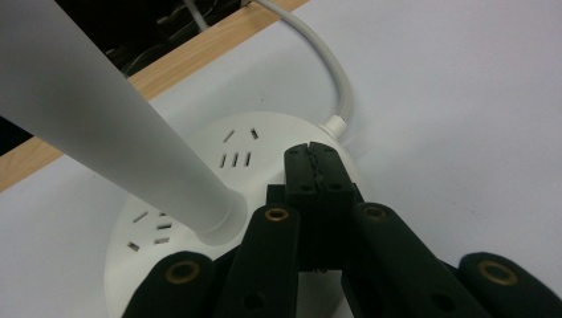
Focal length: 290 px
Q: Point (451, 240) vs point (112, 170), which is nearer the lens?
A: Point (112, 170) is closer to the camera.
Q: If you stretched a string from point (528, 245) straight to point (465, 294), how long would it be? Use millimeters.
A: That's roughly 88 millimeters.
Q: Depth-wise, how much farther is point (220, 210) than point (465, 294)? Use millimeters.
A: 58 millimeters farther.
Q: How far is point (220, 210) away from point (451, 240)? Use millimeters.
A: 92 millimeters or so.
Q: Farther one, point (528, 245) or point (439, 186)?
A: My answer is point (439, 186).
